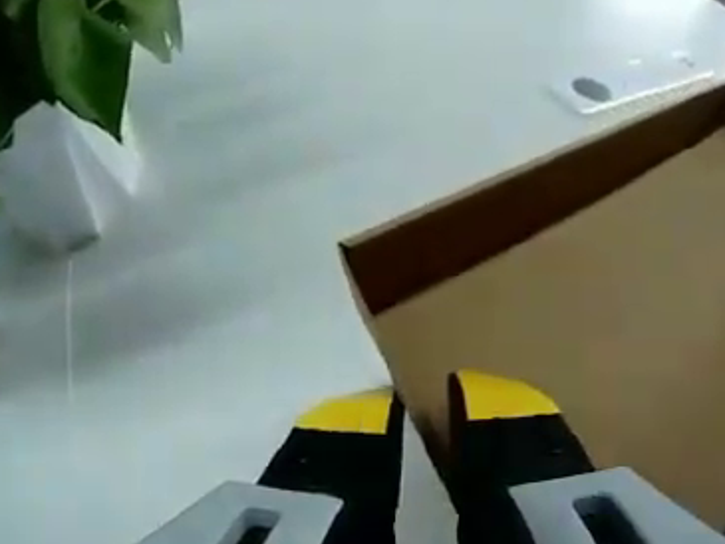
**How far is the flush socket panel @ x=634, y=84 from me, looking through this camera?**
34.9 centimeters

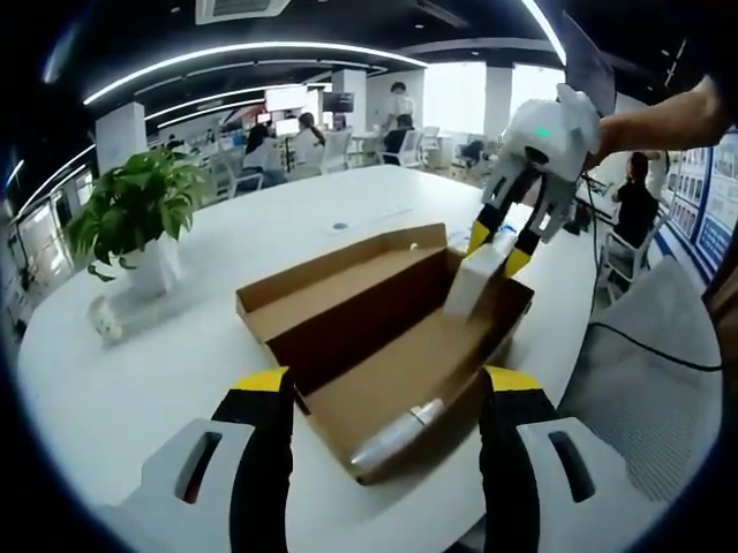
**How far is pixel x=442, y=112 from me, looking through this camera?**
475.3 centimeters

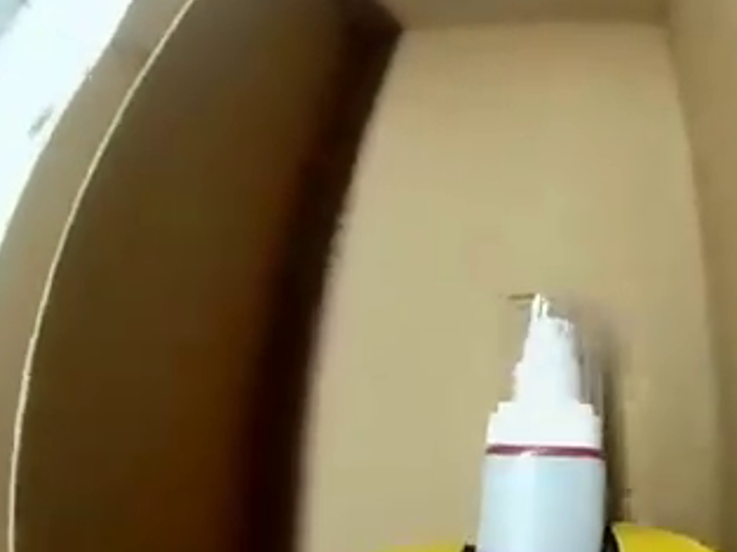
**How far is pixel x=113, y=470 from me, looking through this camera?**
10.9 centimeters

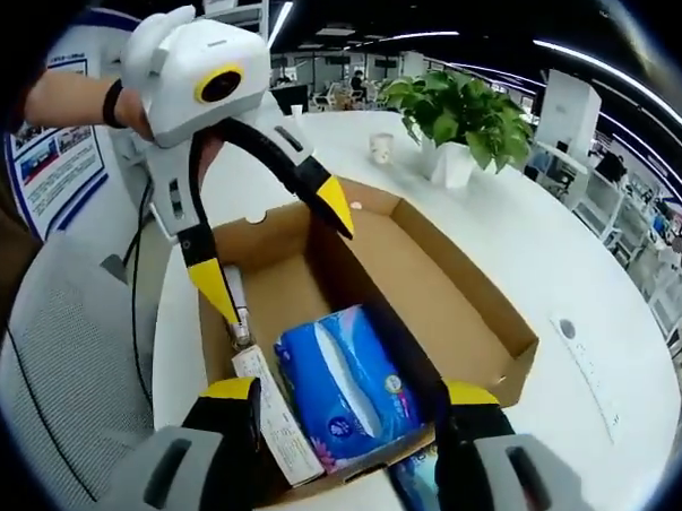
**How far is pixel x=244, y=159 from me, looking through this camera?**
68.8 centimeters

